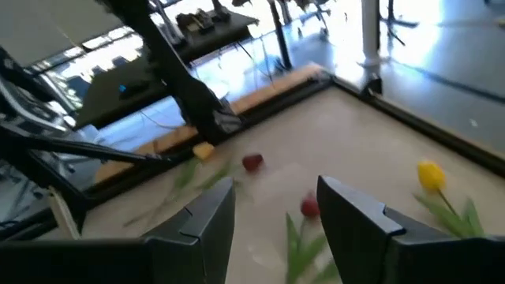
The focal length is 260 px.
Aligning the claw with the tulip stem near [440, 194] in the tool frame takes 27.3 cm right and 15.9 cm down.
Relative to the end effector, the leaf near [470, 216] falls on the right.
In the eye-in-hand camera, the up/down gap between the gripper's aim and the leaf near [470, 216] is 16.7 cm down.
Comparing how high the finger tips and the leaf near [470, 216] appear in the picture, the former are higher.
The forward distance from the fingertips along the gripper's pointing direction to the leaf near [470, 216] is 20.1 cm.
